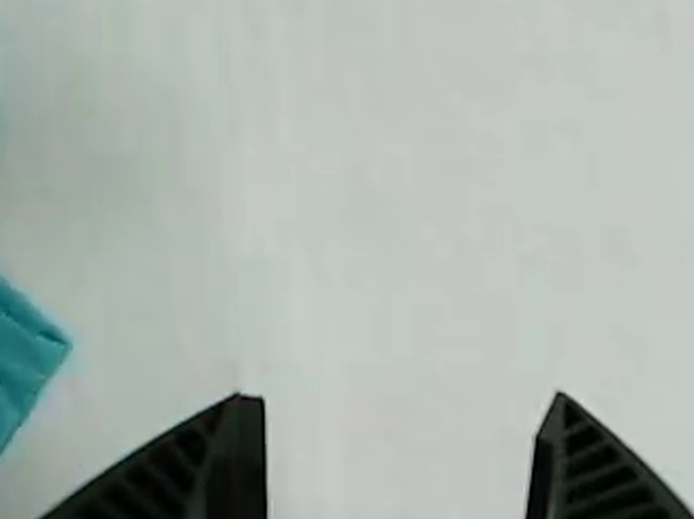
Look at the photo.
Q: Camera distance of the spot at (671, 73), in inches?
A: 8.4 in
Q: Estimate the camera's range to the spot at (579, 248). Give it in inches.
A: 8.7 in
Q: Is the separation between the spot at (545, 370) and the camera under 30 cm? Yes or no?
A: yes
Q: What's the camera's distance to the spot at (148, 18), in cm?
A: 21.8 cm
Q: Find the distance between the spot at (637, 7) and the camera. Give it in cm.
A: 21.1 cm
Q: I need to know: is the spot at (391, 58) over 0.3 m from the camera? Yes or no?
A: no
